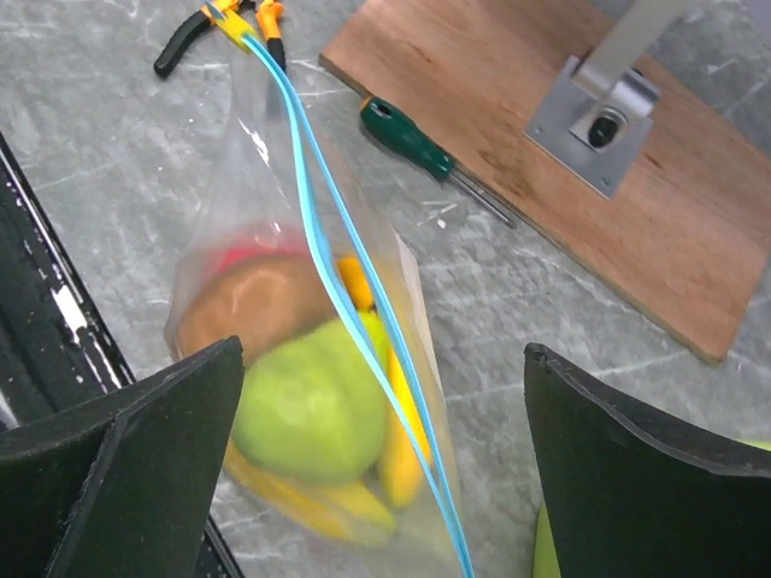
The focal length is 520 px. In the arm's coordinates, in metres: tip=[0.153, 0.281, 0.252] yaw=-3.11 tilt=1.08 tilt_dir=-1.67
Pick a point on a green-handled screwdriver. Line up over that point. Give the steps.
Green-handled screwdriver: at (388, 123)
Where the gripper would land: (314, 376)
Error right in the picture: about 0.050 m
Error up in the picture: about 0.195 m
Picture right, in the arm's axes = (cos(yaw), sin(yaw)) = (cos(-3.11), sin(-3.11)) = (-1.000, -0.032)
Picture up, in the arm's axes = (-sin(yaw), cos(yaw)) = (0.032, -1.000)
Move = error right * picture right + error up * picture up = 0.050 * (-1.000, -0.032) + 0.195 * (0.032, -1.000) = (-0.044, -0.197) m
New position = tip + move = (0.153, 0.281) + (-0.044, -0.197) = (0.109, 0.084) m
Length of the move = sqrt((-0.044)^2 + (-0.197)^2) = 0.202 m
Lined up to begin with (within 0.02 m)? 0.202 >= 0.02, so no
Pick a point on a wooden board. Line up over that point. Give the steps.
Wooden board: at (459, 59)
Where the gripper would land: (314, 376)
Error right in the picture: about 0.115 m
Error up in the picture: about 0.268 m
Picture right, in the arm's axes = (cos(yaw), sin(yaw)) = (cos(-3.11), sin(-3.11)) = (-1.000, -0.032)
Picture up, in the arm's axes = (-sin(yaw), cos(yaw)) = (0.032, -1.000)
Move = error right * picture right + error up * picture up = 0.115 * (-1.000, -0.032) + 0.268 * (0.032, -1.000) = (-0.106, -0.272) m
New position = tip + move = (0.153, 0.281) + (-0.106, -0.272) = (0.047, 0.009) m
Length of the move = sqrt((-0.106)^2 + (-0.272)^2) = 0.292 m
Lined up to begin with (within 0.02 m)? 0.292 >= 0.02, so no
